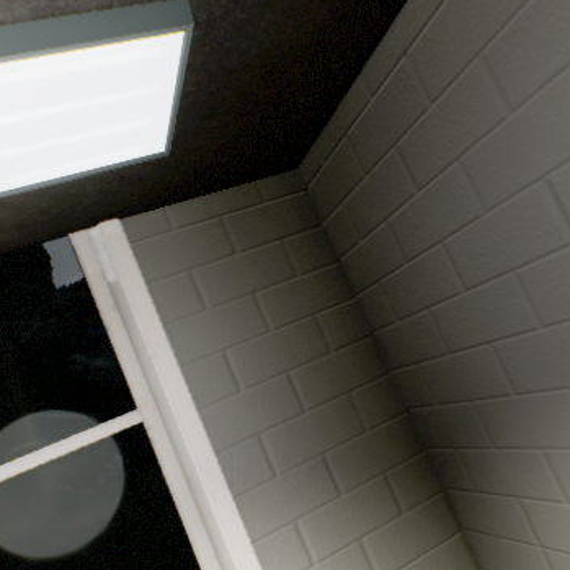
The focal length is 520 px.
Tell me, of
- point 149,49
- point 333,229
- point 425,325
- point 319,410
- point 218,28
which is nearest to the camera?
point 149,49

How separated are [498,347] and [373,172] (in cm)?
70

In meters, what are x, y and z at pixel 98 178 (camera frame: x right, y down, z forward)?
(-0.58, -0.32, 1.61)

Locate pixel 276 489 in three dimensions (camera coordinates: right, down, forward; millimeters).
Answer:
(-33, 744, 1841)

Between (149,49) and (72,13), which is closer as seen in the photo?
(72,13)

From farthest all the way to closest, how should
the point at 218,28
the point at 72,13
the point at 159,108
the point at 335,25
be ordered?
the point at 335,25, the point at 159,108, the point at 218,28, the point at 72,13

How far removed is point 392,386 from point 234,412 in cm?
66

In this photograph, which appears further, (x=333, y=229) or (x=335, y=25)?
(x=333, y=229)

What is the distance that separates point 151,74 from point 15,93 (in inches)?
11.4

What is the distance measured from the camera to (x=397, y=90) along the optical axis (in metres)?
1.60

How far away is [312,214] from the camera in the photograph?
2223 mm

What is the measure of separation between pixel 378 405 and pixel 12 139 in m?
1.55

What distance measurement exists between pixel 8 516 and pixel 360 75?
189 centimetres

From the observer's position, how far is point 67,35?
1.00 metres

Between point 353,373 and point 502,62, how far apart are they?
1.19 metres

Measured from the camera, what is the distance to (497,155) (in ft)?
4.45

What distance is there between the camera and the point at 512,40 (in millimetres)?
1232

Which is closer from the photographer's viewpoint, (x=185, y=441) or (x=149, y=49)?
(x=149, y=49)

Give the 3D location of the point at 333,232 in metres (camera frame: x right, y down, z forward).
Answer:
(0.19, -0.20, 2.16)

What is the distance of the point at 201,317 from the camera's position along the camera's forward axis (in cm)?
194

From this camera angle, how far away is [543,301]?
4.47ft

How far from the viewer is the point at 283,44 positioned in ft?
4.58

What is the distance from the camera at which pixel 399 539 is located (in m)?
1.92
